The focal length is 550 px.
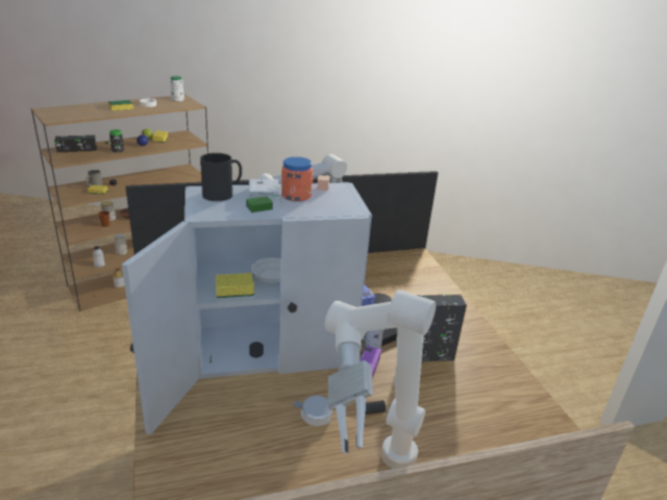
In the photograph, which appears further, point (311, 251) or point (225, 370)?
point (225, 370)

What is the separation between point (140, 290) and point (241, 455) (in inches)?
19.37

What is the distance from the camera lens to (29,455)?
7.949 feet

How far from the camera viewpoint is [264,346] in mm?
1724

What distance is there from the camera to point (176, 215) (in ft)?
6.591

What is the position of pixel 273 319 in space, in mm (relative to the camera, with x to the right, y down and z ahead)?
(-198, 229, 1825)

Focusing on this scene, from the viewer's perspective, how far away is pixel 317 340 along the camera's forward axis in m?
1.608

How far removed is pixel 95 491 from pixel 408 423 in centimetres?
164.0

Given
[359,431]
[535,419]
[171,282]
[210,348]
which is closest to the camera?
[359,431]

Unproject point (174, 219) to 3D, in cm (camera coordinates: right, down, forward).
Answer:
(-57.9, -11.2, 201.4)

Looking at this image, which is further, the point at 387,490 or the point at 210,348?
the point at 210,348

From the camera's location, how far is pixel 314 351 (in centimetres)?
162.7

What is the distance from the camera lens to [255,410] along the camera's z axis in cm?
151.1

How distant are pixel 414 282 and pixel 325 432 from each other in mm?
835

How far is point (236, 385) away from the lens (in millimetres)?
1589

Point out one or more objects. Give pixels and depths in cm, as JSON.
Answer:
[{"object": "jar", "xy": [296, 178], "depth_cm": 146.1}, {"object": "bowl", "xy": [268, 269], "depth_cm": 164.4}, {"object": "block", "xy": [260, 204], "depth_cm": 142.2}, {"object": "can", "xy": [316, 410], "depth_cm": 147.8}]

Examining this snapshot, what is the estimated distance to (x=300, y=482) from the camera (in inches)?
52.02

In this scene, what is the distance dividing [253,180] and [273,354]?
0.537 m
